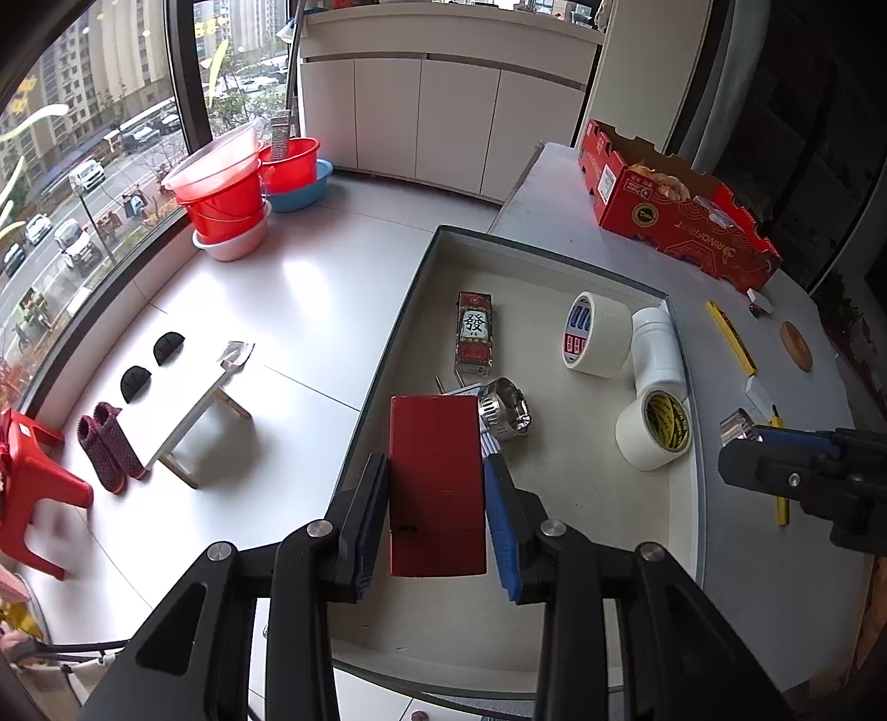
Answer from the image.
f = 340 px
closest to cam between the stool and the grey tray? Format: JSON
Answer: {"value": "grey tray"}
open gripper how much for the mahjong-print box near (474,333) (metres)? Format: JSON
Answer: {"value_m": 0.024}
hey which is further back, the mahjong-print box near (474,333) or the dark red box near (437,483)
Format: JSON
Answer: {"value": "mahjong-print box"}
Tell me how far into the scene the white bottle sits, measured from the camera. [metres] Format: JSON
Answer: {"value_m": 0.199}
How far do you reckon the stool near (194,411) is from the dark red box near (437,483) (metres)? Format: JSON
Answer: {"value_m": 0.662}
